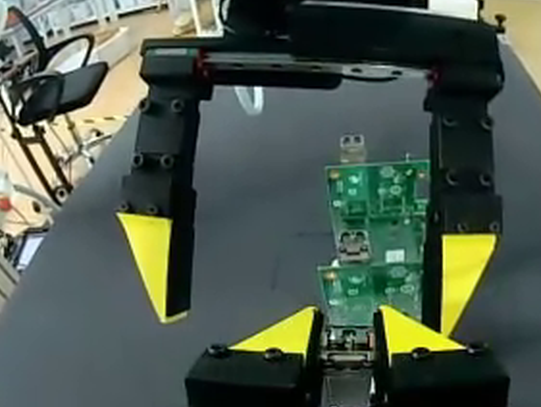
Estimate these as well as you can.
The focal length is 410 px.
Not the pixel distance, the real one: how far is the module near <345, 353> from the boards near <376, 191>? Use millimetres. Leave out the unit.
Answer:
154
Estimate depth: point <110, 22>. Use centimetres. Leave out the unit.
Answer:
404.9
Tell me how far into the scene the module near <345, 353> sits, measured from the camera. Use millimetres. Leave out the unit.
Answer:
107
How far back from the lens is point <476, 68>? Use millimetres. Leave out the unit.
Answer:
123
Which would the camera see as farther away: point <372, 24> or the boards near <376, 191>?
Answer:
boards near <376, 191>
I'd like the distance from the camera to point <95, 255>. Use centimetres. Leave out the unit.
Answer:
45.5
